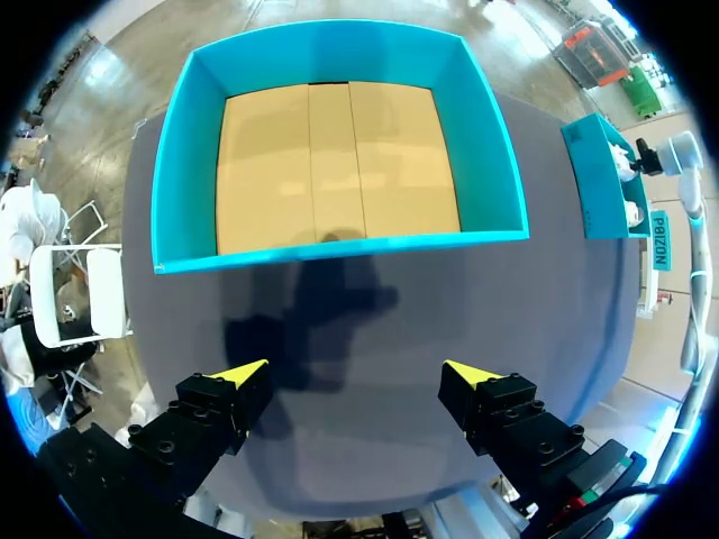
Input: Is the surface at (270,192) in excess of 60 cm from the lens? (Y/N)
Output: N
